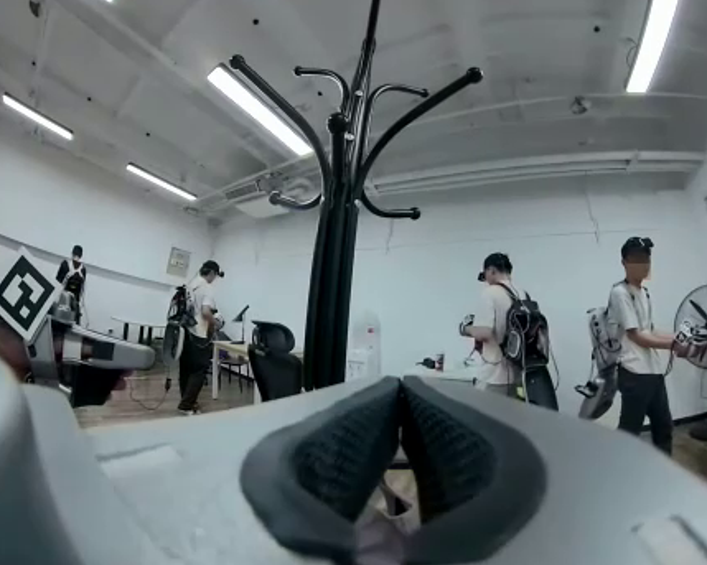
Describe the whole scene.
A tall black coat stand with curved hooks rises in the middle of a white-walled room, just beyond the dark jaws of a gripper. Several people wearing dark headwear and backpacks stand around the room, some of them near tables. A black office chair is to the left of the stand, and a black-and-white square marker is at the left edge.
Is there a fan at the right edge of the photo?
Yes, part of a round fan can be seen at the right edge.
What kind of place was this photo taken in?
It was taken indoors, in a large room with white walls and long ceiling lights.
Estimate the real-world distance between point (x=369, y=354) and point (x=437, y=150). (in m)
2.77 meters.
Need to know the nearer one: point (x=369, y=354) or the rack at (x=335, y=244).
The rack at (x=335, y=244).
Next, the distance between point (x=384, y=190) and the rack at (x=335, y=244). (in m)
2.91 meters.
